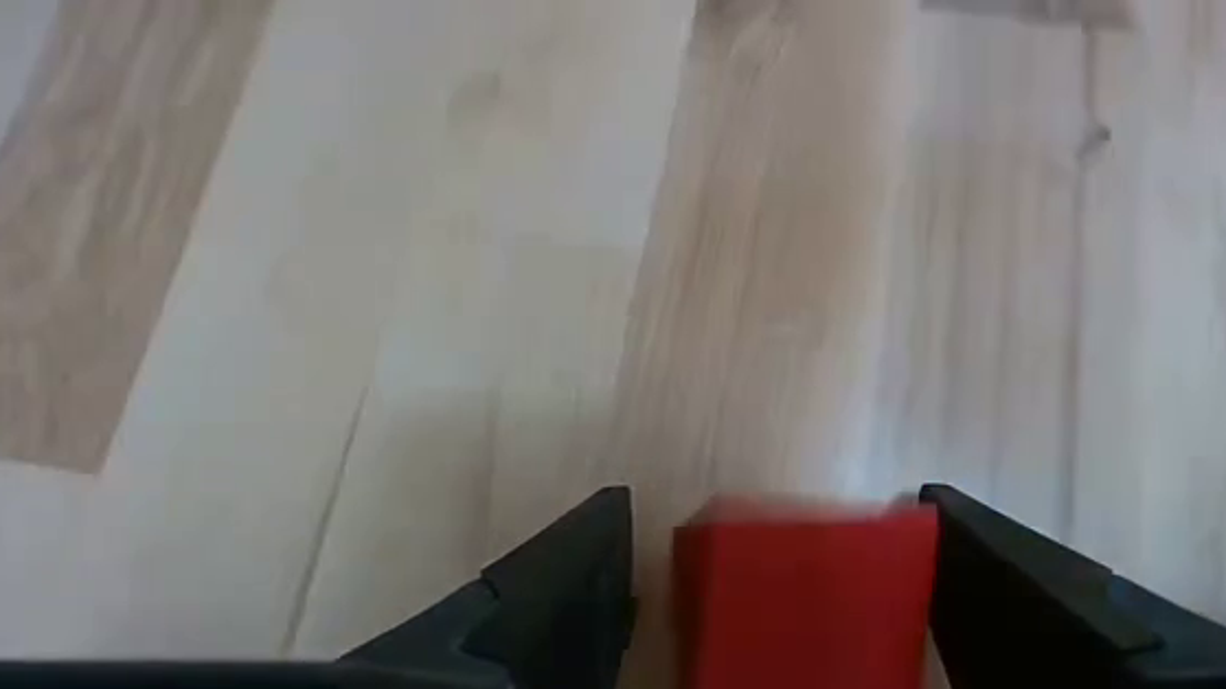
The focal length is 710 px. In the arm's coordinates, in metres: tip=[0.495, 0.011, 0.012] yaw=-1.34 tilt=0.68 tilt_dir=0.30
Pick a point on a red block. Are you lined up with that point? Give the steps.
Red block: at (806, 582)
Going straight down, the gripper lands at: (767, 519)
Error right in the image ~ 0.004 m
Error up in the image ~ -0.010 m
Image right, in the arm's axes = (cos(yaw), sin(yaw)) = (cos(-1.34), sin(-1.34)) = (0.229, -0.973)
Image up, in the arm's axes = (-sin(yaw), cos(yaw)) = (0.973, 0.229)
Move = error right * image right + error up * image up = 0.004 * (0.229, -0.973) + (-0.010) * (0.973, 0.229) = (-0.009, -0.006) m
Goal = tip + move = (0.495, 0.011) + (-0.009, -0.006) = (0.486, 0.005) m
Distance to move = sqrt((-0.009)**2 + (-0.006)**2) = 0.011 m
Lined up (within 0.02 m)? 0.011 < 0.02, so yes
